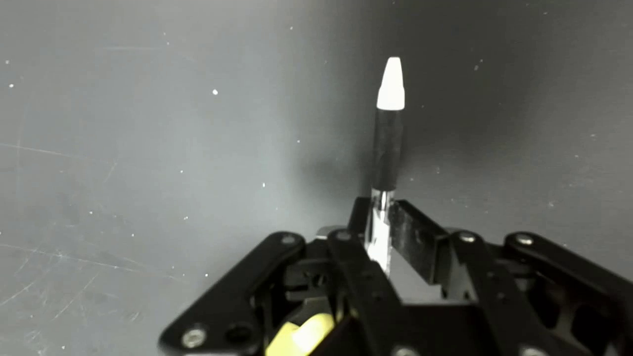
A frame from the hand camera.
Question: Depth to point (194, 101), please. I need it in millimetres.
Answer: 208

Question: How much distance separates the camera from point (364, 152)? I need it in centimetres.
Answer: 20.9

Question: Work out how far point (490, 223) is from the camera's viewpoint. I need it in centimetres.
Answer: 21.5

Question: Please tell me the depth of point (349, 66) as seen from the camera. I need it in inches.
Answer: 7.8

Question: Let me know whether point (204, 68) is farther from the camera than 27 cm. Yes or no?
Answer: no

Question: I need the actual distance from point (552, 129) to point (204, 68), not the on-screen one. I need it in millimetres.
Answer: 196

